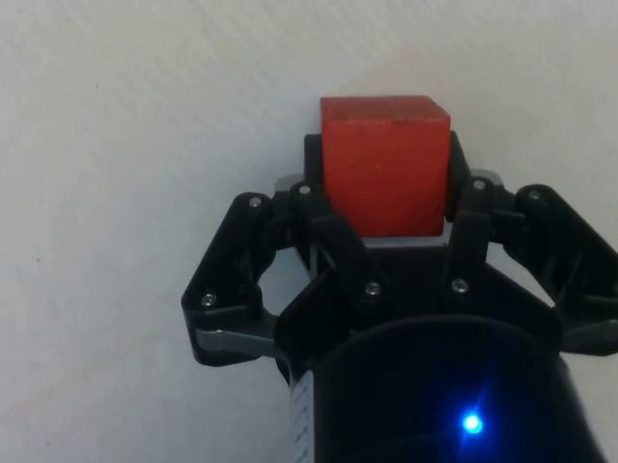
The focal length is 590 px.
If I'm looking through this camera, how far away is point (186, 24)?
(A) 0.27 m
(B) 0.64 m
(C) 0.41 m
(A)

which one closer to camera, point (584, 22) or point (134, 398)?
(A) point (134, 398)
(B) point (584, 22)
(B)

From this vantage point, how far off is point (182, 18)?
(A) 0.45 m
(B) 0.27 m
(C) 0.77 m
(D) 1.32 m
(B)

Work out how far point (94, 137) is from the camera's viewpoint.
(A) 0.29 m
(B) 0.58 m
(A)

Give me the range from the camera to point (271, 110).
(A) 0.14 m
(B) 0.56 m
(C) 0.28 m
(C)

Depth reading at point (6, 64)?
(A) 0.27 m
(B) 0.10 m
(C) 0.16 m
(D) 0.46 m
(A)

